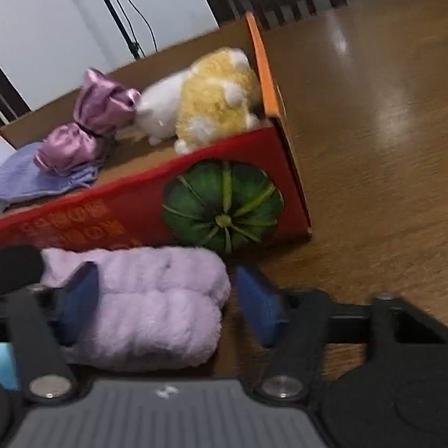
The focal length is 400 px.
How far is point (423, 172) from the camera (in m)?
0.184
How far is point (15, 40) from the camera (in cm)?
130.9
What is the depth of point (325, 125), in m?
0.265
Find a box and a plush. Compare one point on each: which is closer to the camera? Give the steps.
Box: pixel (230, 196), depth ~ 17.7 cm
Plush: pixel (156, 109), depth ~ 33.1 cm
Compare the depths: 17.7 < 33.1
Closer to the camera: box
